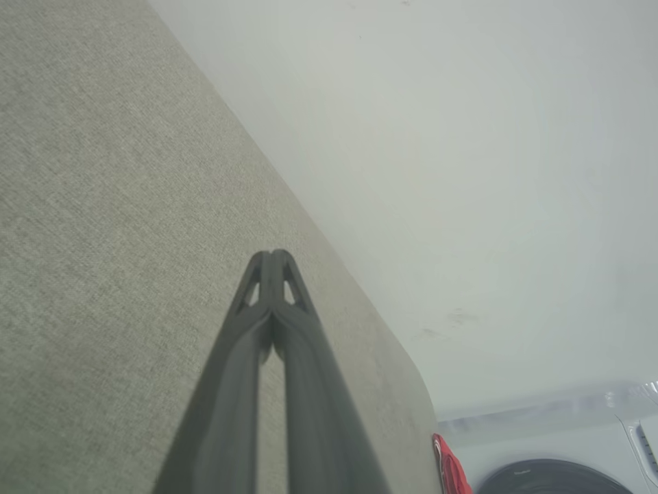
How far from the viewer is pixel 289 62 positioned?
0.553 m

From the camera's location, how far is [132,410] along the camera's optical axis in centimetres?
15.2

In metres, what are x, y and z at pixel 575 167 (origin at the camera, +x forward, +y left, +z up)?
(0.655, -0.451, 0.146)

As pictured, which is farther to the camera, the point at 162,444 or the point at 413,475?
the point at 413,475

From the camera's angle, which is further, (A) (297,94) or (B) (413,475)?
(A) (297,94)

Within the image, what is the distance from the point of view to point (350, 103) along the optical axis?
59.1cm

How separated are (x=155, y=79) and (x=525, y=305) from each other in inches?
35.77

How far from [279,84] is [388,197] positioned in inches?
12.05

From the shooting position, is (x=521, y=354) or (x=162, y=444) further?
(x=521, y=354)

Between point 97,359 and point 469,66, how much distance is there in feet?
2.071

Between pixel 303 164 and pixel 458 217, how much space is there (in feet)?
1.102

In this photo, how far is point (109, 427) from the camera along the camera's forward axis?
0.141 meters

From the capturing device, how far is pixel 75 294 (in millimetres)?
143

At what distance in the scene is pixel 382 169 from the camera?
665 millimetres

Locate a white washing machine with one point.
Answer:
[603, 445]

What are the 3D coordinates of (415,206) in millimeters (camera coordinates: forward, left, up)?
(710, -176, 85)

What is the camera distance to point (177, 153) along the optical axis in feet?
0.793

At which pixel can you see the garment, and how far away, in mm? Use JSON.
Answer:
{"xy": [449, 471], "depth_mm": 548}

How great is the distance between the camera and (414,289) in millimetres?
850
